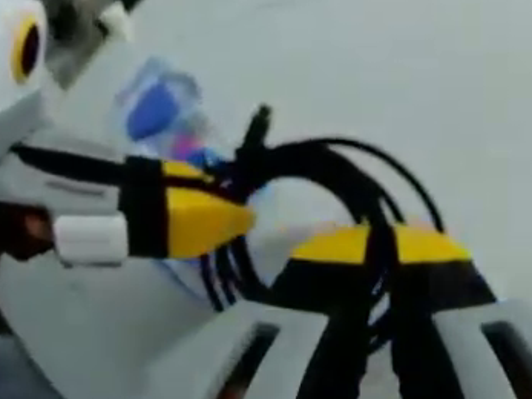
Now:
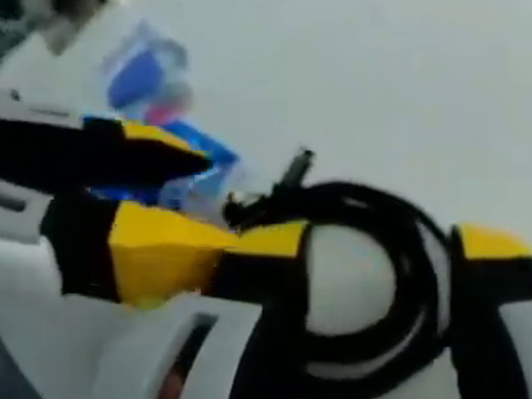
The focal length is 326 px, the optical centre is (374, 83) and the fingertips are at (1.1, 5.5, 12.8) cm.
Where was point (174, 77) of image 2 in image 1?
[188, 109]
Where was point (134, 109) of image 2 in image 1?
[159, 144]
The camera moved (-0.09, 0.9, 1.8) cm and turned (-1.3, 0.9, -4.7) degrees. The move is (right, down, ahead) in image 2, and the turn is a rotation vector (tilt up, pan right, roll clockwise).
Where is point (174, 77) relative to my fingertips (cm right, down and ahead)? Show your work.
In image 1: (188, 109)
Lens distortion: too large to triangulate
Depth ≈ 27.2 cm
Right of the camera ≈ -19.4 cm
Down from the camera ≈ -0.6 cm
Offset = (right, down, depth) − fingertips = (-19.4, -0.6, 27.2) − (1.1, 5.5, 12.8) = (-20.5, -6.1, 14.4) cm
Between the fingers? no
